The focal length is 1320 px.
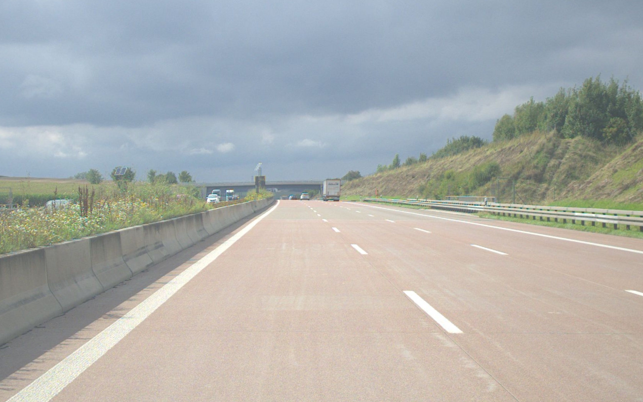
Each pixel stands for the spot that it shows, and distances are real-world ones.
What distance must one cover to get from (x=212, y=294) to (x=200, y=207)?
65.9ft

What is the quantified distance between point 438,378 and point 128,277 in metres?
11.2

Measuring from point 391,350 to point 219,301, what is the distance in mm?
5777

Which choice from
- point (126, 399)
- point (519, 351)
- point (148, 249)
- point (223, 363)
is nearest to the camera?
point (126, 399)

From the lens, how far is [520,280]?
23.0 meters

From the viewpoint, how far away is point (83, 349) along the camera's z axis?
12.6 meters

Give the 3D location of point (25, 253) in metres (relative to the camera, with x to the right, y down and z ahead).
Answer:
(-3.37, 0.59, 14.98)

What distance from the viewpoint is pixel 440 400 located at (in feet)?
32.2

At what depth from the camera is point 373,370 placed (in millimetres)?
11278

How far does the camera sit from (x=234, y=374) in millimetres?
10989

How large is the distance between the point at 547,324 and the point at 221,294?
5546 mm

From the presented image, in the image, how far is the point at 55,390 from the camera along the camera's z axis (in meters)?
10.0

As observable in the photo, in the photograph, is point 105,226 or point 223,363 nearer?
point 223,363

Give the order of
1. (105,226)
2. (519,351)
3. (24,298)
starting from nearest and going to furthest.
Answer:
(519,351)
(24,298)
(105,226)

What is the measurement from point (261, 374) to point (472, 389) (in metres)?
1.81

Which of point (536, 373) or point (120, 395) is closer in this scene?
point (120, 395)

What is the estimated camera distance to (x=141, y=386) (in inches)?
403

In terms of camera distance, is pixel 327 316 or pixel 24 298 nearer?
pixel 24 298

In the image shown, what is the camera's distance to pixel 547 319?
15976 millimetres

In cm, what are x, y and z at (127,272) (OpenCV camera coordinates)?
(-316, 116, 2146)

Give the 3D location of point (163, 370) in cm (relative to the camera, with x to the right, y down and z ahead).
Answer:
(-134, 143, 1117)

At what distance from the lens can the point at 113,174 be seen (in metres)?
33.6

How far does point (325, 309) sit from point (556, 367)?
5.73 metres
